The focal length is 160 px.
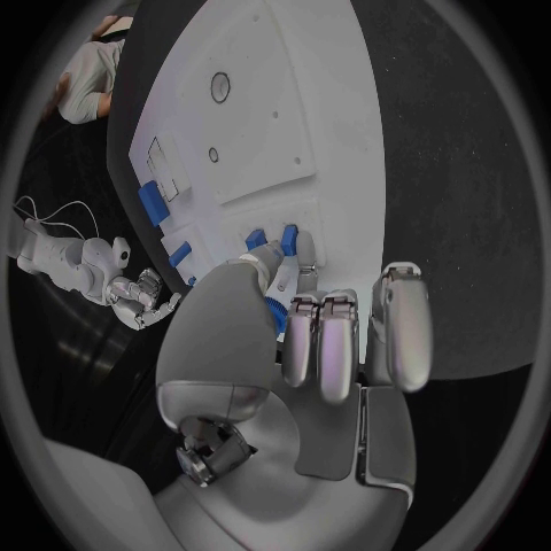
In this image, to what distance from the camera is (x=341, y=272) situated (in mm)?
140

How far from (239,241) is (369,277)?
5.44 inches

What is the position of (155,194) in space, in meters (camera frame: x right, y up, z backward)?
(-0.197, 0.104, -0.189)

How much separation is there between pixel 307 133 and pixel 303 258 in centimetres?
7.8

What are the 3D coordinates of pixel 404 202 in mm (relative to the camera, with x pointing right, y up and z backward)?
(93, 42, -85)

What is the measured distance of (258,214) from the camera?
135mm

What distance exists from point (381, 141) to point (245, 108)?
0.10 meters

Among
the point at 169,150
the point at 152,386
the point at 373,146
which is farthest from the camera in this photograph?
the point at 152,386

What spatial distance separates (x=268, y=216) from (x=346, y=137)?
8.1cm

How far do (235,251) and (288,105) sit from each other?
0.14m

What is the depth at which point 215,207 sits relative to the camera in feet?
0.54

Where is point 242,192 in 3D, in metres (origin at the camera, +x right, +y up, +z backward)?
(-0.032, 0.060, -0.130)

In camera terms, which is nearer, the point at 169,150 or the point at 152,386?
the point at 169,150

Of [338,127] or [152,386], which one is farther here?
[152,386]

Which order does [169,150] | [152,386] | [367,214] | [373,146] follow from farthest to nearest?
[152,386] > [169,150] > [367,214] > [373,146]

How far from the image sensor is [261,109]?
8.4cm

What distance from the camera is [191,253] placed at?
0.23 meters

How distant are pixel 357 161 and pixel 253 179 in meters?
0.08

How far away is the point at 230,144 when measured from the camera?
10.7cm

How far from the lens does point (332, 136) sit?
0.08 metres

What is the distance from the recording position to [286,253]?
12.4 cm

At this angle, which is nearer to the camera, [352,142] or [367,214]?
[352,142]

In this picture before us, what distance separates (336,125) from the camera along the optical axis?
3.07 inches
